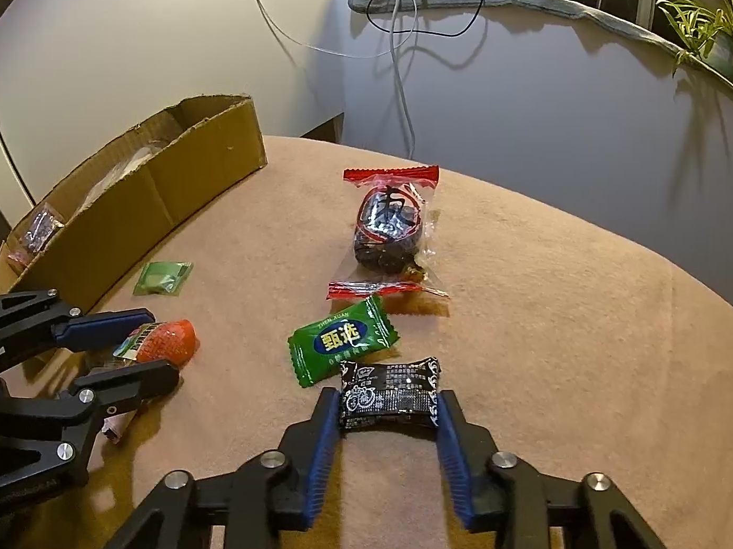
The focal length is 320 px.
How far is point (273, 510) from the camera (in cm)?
6.1
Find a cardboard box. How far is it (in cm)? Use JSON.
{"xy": [213, 134], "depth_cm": 18.1}
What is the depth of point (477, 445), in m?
0.09
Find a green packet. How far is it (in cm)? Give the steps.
Location: (359, 329)
Edges: (292, 362), (386, 316)
Apparent span = √((386 − 292)² + (362 − 316)²) = 105 px
Actual span ≈ 4.5 cm
Distance = focal length × actual span ÷ apparent span = 320 × 4.5 ÷ 105 = 13.7 cm
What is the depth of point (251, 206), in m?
0.20
